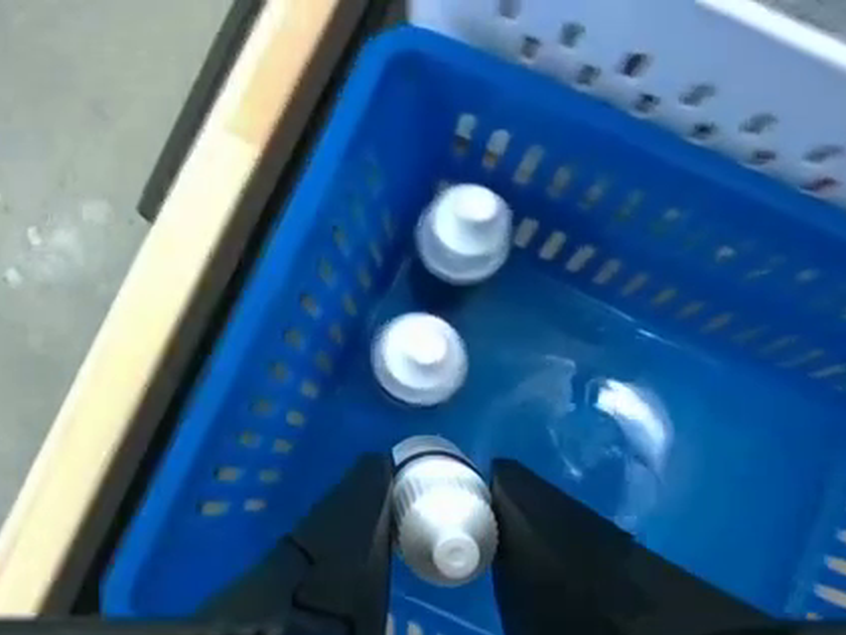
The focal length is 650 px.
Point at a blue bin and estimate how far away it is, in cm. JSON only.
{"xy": [818, 341], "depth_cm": 13.9}
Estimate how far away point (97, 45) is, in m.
1.03
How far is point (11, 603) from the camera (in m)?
0.15
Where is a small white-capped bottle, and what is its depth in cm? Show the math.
Position in the image: (419, 351)
Edge pixels: (373, 359), (466, 359)
Apparent size = 466 - 373 = 93 px
True size ≈ 1.8 cm
Distance = focal length · true size / apparent size = 650 · 1.8 / 93 = 12.6 cm
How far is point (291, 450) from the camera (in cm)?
14.7
